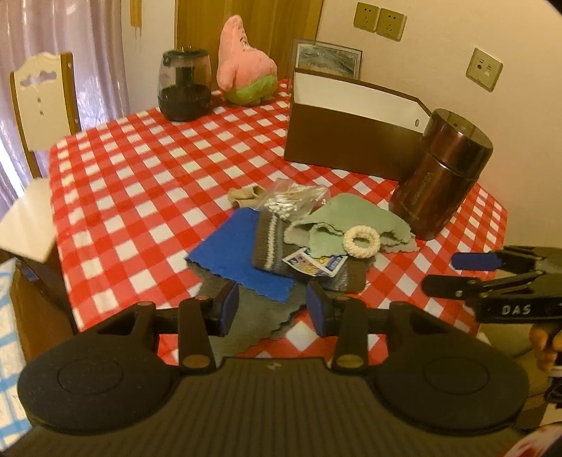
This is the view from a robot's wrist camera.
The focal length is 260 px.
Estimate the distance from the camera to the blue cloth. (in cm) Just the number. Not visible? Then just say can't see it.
29.8
